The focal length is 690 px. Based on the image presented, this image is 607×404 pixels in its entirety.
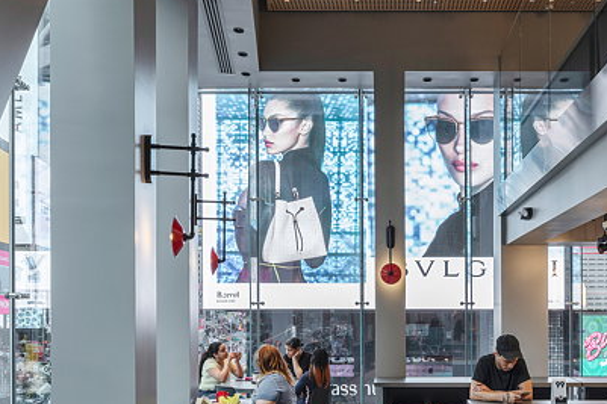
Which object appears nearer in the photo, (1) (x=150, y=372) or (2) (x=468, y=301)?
(1) (x=150, y=372)

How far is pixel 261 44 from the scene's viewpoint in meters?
9.46

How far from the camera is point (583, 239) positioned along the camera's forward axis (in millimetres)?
9070

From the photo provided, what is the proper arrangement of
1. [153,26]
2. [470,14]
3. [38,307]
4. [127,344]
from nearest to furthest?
[127,344] < [153,26] < [38,307] < [470,14]

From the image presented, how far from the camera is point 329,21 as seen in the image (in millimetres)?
9424

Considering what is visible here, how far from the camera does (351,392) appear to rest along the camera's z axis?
10.3 meters

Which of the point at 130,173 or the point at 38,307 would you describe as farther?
the point at 38,307

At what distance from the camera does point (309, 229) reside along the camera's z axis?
10.6m

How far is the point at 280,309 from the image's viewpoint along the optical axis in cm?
1046

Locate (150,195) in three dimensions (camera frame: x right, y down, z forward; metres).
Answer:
(-0.86, -0.03, 4.09)

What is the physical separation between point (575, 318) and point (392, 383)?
145 inches

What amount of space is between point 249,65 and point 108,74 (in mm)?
5850

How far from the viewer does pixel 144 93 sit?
385 centimetres

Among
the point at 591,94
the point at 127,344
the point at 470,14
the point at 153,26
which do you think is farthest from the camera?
the point at 470,14

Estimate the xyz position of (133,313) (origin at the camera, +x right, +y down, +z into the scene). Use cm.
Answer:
(-82, 56, 349)

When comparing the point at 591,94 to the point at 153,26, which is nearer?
the point at 153,26

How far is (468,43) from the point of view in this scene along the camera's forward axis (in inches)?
363

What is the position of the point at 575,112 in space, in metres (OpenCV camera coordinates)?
(2.18, -0.72, 5.37)

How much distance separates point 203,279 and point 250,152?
2048 mm

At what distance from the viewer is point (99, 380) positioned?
3.49 metres

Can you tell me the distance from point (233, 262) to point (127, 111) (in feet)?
23.6

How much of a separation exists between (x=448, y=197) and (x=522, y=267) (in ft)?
5.47

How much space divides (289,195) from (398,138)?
7.12ft
